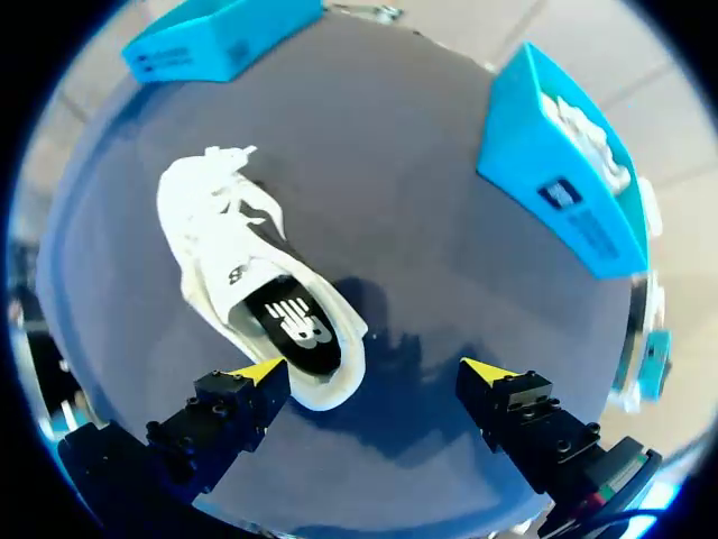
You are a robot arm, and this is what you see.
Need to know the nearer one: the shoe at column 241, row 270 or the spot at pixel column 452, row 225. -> shoe at column 241, row 270
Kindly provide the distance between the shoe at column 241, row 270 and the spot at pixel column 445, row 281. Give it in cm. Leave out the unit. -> 21.0
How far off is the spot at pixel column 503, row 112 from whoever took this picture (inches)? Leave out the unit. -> 9.4
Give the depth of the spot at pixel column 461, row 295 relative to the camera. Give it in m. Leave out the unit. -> 0.264
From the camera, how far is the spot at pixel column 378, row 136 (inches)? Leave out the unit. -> 10.3
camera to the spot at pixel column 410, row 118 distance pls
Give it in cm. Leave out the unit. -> 27.2
